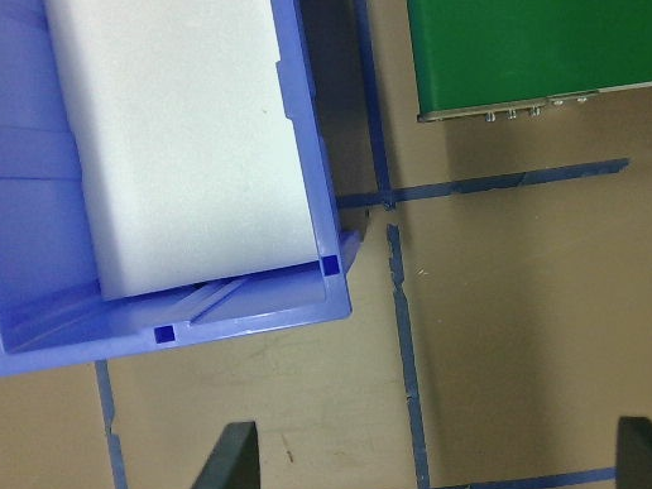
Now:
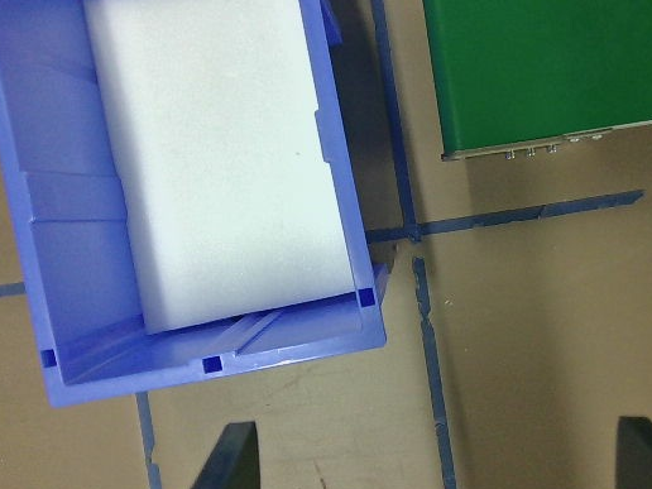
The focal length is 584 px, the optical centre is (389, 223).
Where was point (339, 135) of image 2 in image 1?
[302, 89]
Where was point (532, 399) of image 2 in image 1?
[507, 373]
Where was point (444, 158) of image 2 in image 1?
[419, 119]
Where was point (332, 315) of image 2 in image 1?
[298, 283]
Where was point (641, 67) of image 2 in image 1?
[631, 25]
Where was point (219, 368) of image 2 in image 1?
[172, 338]
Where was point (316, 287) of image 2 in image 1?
[283, 254]
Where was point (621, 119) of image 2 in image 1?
[608, 80]
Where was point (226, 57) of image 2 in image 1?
[188, 5]
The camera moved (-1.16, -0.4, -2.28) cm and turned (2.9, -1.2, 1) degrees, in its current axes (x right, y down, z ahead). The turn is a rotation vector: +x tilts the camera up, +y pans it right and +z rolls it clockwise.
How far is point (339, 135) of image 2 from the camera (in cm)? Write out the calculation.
Match in image 1: (302, 89)
Lens distortion: small
With the camera's turn undone = (302, 89) rotated by (-2.9, 1.2, -1) degrees = (313, 122)
Disparity in x = 313 - 339 = -26 px
Pixels from centre = 313 - 389 = -76 px
Depth = (focal length · move right - pixels from centre · move ahead) / disparity = (584 · (-1.16) - (-76) · (-2.28)) / (-26) = (-677.44 - 173.28) / (-26) = -850.72 / (-26) = 32.7 cm
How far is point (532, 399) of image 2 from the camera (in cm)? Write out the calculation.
Match in image 1: (507, 373)
Lens distortion: small
With the camera's turn undone = (507, 373) rotated by (-2.9, 1.2, -1) degrees = (525, 403)
Disparity in x = 525 - 532 = -7 px, too small to triangulate
Estimated depth ≈ 46.7 cm
